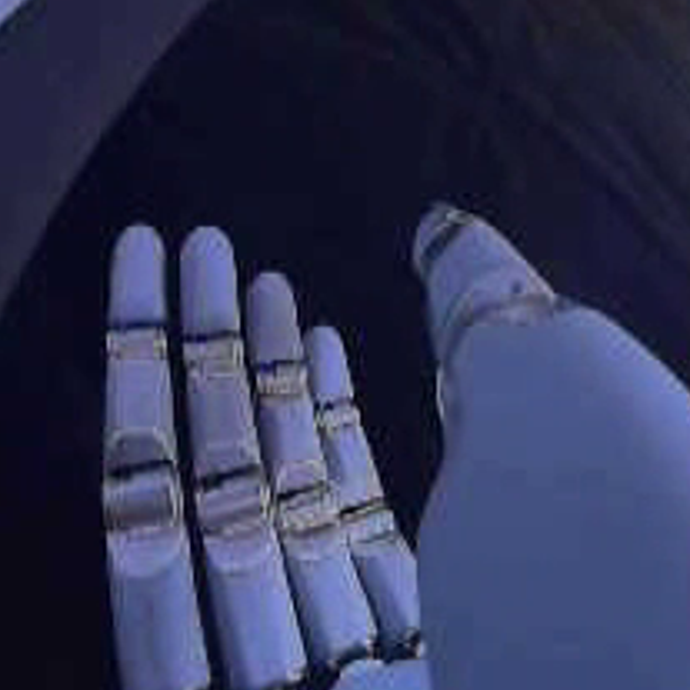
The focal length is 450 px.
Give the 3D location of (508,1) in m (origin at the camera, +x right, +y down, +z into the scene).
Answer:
(0.376, -0.719, 0.985)

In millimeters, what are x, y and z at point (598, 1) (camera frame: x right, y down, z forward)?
(743, -910, 1129)

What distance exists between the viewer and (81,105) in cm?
24.1

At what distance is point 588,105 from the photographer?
3.170 feet

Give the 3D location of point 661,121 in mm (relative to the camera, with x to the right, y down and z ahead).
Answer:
(903, -567, 1055)

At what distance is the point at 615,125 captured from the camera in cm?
98.0

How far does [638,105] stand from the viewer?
3.414 ft

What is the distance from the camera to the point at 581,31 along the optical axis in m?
1.051

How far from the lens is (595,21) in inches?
42.80

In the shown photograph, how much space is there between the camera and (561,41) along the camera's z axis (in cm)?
100.7

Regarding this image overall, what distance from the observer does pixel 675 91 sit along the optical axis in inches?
44.58

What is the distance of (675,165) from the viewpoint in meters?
1.022
